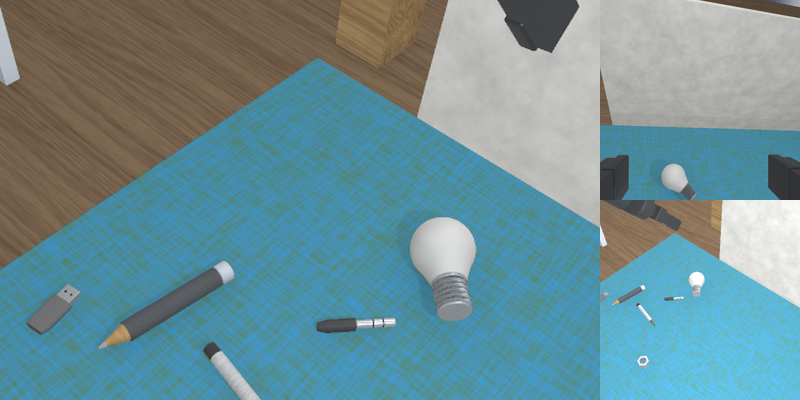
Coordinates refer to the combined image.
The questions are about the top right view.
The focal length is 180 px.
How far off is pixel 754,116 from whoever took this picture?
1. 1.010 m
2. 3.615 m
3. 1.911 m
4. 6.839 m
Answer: 1.
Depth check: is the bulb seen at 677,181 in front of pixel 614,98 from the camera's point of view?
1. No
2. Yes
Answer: 2.
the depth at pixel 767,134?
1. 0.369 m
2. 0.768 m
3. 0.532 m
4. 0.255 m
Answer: 3.
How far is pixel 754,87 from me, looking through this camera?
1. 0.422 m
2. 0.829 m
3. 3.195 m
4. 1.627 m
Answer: 2.
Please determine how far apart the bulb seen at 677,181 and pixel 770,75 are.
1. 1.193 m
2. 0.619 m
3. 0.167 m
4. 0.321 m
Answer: 2.
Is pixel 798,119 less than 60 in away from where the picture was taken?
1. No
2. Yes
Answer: 2.
